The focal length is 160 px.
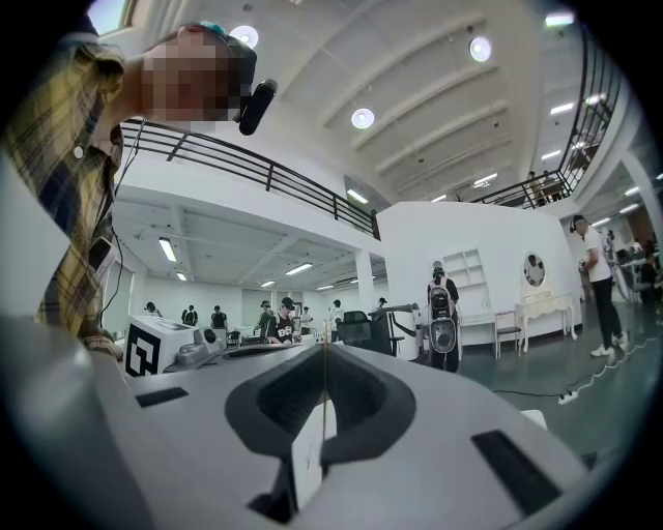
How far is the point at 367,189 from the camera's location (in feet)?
15.171

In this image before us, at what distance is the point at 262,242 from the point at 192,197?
1.664 m

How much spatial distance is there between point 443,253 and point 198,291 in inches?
274.10

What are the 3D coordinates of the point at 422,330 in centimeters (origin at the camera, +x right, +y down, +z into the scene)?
(162.6, 108.5, 236.8)

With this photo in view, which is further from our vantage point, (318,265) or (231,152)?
(318,265)

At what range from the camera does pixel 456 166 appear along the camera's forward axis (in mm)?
4019

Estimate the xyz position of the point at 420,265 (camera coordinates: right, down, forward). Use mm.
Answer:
(1879, -53, 2932)

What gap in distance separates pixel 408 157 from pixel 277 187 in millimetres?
4576

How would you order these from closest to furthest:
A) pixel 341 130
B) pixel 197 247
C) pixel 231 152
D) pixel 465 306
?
pixel 231 152
pixel 465 306
pixel 197 247
pixel 341 130

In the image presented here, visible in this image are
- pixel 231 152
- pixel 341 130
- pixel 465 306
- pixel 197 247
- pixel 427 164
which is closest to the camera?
pixel 231 152

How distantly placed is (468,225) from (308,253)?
136.01 inches

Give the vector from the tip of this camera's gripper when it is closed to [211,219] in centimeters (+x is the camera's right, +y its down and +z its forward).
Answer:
(-184.7, -82.4, 200.5)

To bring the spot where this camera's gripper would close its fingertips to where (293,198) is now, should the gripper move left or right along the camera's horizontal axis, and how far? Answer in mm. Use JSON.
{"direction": "left", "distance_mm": 606}

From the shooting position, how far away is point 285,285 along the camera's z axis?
5474mm

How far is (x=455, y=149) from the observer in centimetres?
347.6

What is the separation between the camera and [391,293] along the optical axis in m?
3.346

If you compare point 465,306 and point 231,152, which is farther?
point 465,306

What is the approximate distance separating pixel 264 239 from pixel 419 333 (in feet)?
10.705

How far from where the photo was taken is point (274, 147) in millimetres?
2606

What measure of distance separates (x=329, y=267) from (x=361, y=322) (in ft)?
9.445

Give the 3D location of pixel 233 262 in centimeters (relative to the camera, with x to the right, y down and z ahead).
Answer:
(-250.5, -15.2, 379.6)

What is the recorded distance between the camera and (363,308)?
2875 millimetres

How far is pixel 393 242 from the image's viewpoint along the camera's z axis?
3477 millimetres

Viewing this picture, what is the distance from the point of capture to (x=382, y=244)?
3668mm

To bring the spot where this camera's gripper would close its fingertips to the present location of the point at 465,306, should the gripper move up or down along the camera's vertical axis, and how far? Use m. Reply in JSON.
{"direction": "down", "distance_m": 0.627}

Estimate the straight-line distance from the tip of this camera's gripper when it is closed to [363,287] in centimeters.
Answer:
297.3
